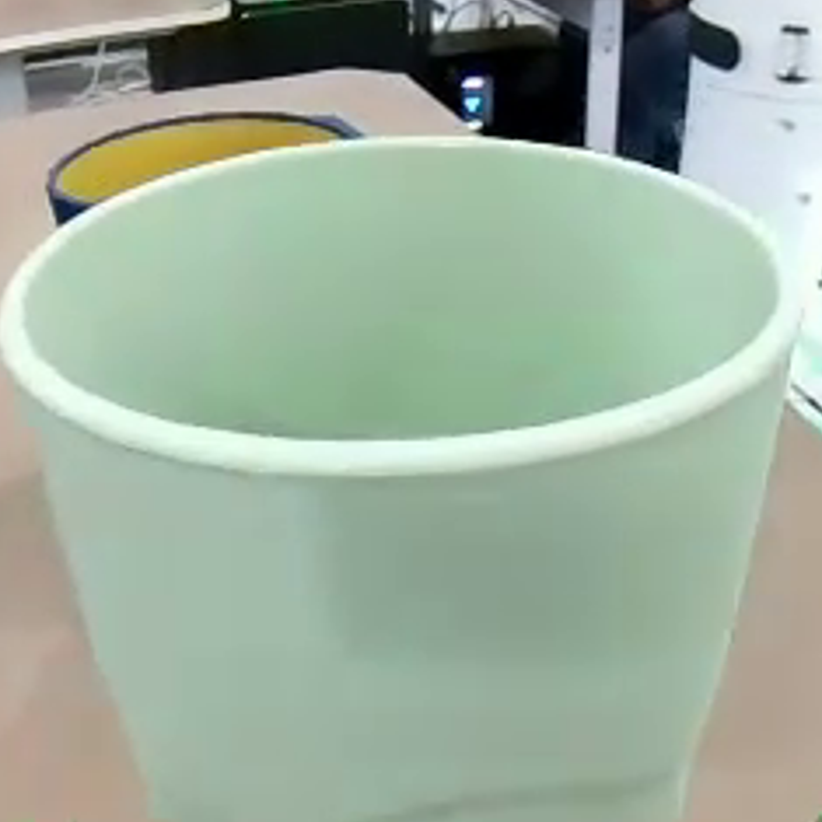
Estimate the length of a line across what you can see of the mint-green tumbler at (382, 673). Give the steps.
Real size ≈ 6.9 cm
Edges: (135, 750), (747, 560)
Apparent size = sqrt((747 - 135)^2 + (750 - 560)^2) = 641 px
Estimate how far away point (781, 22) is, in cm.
66.9
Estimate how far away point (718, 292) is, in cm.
14.6
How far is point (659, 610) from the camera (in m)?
0.120
